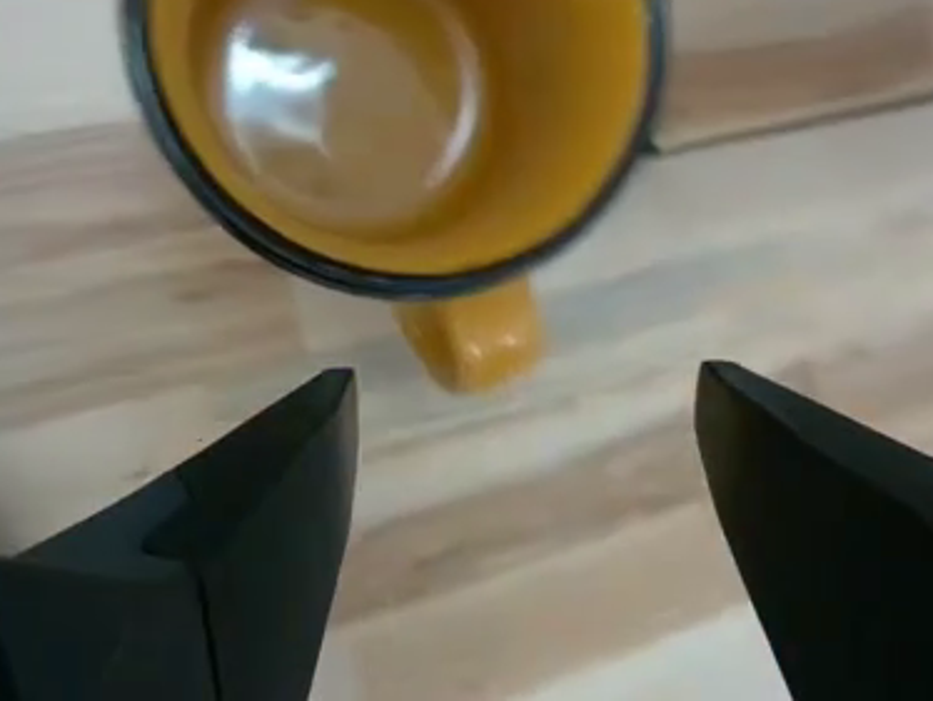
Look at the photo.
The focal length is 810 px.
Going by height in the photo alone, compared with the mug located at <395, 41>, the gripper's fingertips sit lower.
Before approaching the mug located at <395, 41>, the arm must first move 2.7 cm to the left and 3.4 cm up.
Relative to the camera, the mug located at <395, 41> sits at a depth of 24.4 cm.
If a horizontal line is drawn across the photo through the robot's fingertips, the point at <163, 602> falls below it.
